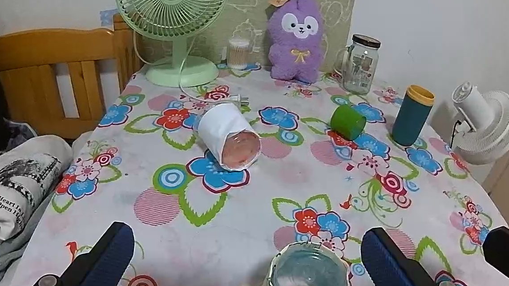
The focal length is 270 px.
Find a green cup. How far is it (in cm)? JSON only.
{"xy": [347, 122], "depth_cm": 43.9}
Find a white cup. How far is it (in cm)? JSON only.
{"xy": [229, 139], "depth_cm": 33.5}
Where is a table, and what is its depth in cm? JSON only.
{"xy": [198, 236], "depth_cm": 27.7}
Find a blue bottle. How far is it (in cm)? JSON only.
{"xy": [412, 116], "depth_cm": 42.7}
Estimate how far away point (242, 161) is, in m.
0.365
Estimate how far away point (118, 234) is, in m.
0.095
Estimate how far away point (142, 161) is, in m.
0.365
